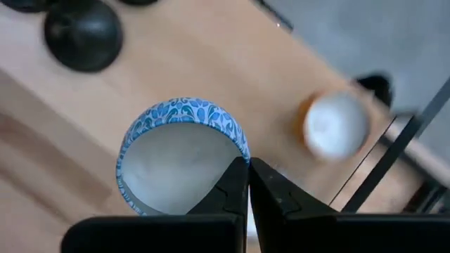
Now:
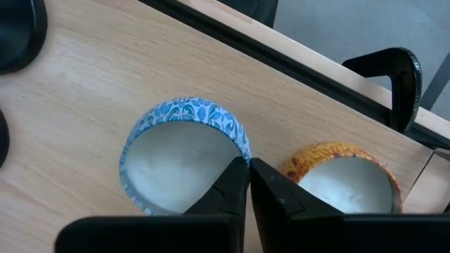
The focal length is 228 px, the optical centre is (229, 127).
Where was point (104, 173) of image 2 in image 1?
[182, 84]
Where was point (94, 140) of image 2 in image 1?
[182, 59]
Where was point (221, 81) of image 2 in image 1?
[274, 41]
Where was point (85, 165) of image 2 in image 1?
[170, 75]
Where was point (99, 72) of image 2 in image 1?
[199, 17]
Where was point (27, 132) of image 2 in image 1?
[138, 44]
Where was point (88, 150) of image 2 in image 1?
[176, 66]
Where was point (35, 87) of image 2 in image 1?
[154, 17]
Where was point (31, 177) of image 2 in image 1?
[131, 76]
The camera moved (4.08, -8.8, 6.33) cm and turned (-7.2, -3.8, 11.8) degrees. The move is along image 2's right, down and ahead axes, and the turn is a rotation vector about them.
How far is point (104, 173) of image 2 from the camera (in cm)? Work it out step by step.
Match in image 1: (182, 84)
Lens distortion: small
With the camera's turn undone = (182, 84) rotated by (7.2, 3.8, -11.8) degrees = (185, 64)
Shift in y = 64 - 173 = -109 px
Pixels from centre = 64 - 127 = -63 px
Depth = (focal length × move down - pixels from centre × move ahead) / shift = (228 × (-8.8) - (-63) × 6.33) / (-109) = (-2006.4 - (-398.79)) / (-109) = -1607.61 / (-109) = 14.7 cm
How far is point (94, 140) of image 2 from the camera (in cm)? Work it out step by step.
Match in image 1: (182, 59)
Lens distortion: small
With the camera's turn undone = (182, 59) rotated by (7.2, 3.8, -11.8) degrees = (180, 38)
Shift in y = 38 - 140 = -102 px
Pixels from centre = 38 - 127 = -89 px
Depth = (focal length × move down - pixels from centre × move ahead) / shift = (228 × (-8.8) - (-89) × 6.33) / (-102) = (-2006.4 - (-563.37)) / (-102) = -1443.03 / (-102) = 14.1 cm
